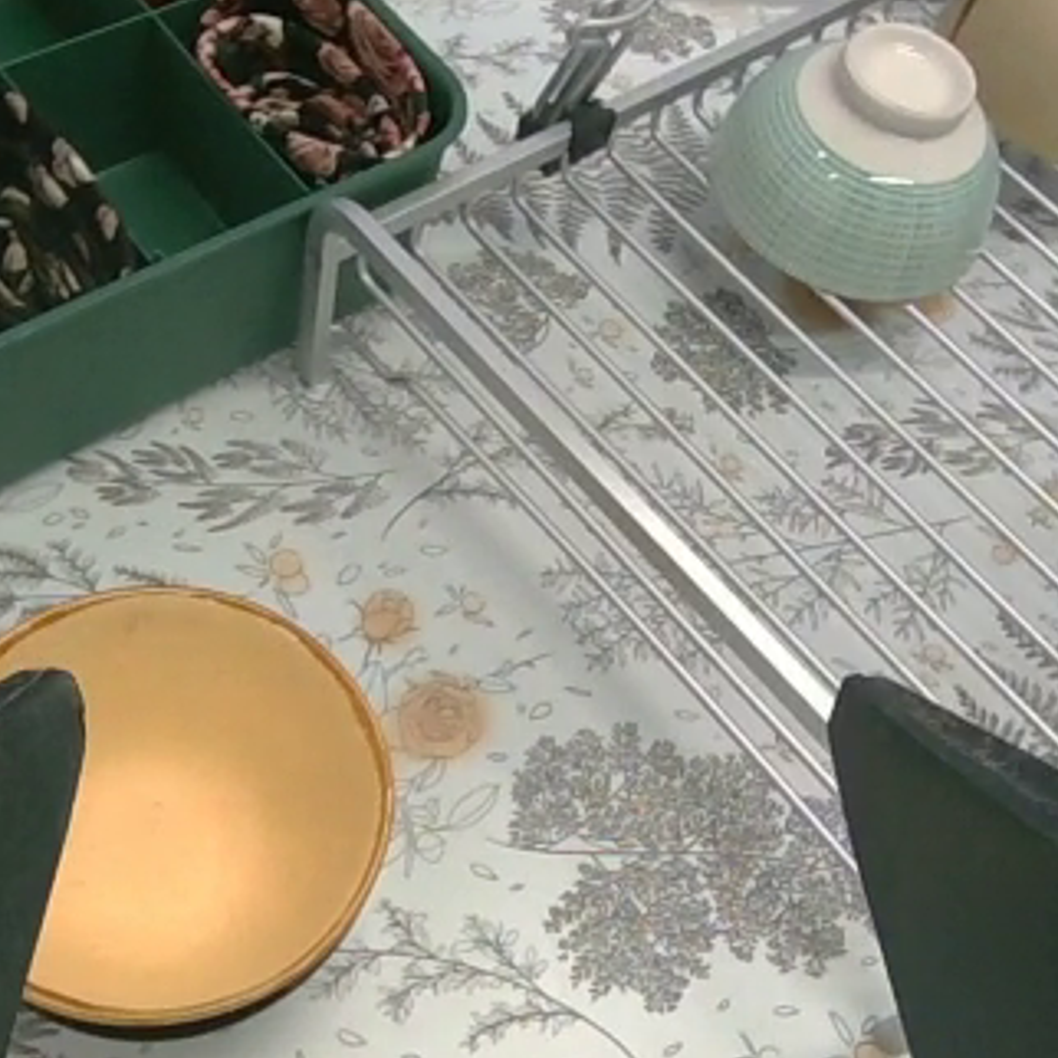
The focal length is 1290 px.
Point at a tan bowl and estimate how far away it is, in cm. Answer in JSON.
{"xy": [225, 849], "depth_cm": 35.6}
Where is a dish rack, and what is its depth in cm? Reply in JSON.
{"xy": [1043, 497], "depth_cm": 49.2}
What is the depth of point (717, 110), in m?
0.57
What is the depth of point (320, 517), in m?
0.44
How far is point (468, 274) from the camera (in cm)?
50.6
